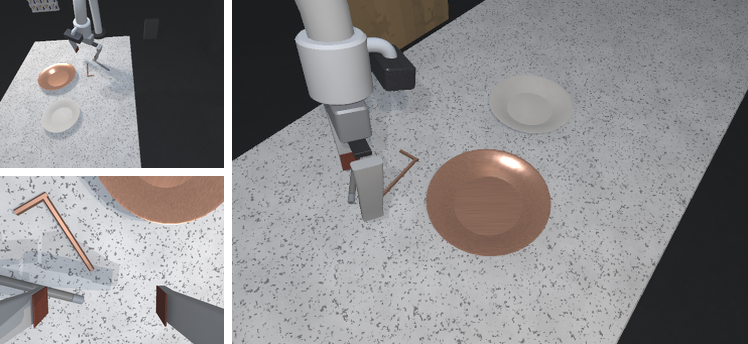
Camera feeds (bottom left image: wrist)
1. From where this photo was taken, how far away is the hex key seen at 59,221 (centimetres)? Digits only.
16.4
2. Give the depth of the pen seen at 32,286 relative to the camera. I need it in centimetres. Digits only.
17.1
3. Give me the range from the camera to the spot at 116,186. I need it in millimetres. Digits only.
155
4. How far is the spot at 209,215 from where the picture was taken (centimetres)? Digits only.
20.3
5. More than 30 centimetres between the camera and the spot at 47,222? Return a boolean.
False
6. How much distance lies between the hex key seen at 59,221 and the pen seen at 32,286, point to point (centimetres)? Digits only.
6.9
